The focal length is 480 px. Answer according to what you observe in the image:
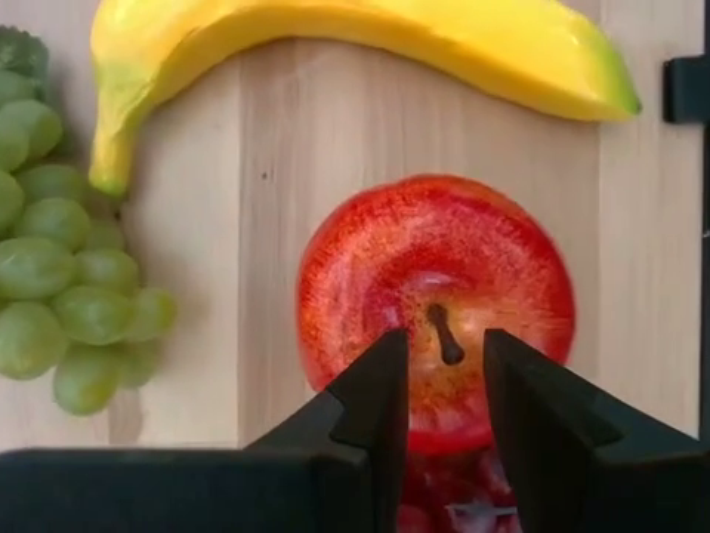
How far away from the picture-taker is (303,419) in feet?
0.22

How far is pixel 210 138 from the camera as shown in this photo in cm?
18.5

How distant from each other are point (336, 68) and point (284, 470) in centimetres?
17.4

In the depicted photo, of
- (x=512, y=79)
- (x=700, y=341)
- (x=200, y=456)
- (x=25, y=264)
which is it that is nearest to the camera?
(x=200, y=456)

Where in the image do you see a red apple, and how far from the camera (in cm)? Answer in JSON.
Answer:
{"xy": [432, 282], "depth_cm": 11.5}

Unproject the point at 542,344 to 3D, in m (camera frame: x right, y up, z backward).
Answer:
(0.047, -0.020, -0.116)

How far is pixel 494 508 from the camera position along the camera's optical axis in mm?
144

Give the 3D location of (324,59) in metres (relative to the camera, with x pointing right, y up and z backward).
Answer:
(-0.011, 0.079, -0.185)

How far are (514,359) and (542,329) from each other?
1.42 inches

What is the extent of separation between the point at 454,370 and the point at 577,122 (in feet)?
0.41

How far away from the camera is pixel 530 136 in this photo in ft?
0.60

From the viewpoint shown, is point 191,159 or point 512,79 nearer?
point 512,79

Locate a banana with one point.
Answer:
(373, 21)

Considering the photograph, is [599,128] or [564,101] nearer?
[564,101]

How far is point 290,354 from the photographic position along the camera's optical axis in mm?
184

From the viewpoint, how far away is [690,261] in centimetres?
18.2

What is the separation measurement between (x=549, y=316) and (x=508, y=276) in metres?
0.01

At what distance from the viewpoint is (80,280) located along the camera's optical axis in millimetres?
145

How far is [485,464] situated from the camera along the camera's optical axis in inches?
5.97
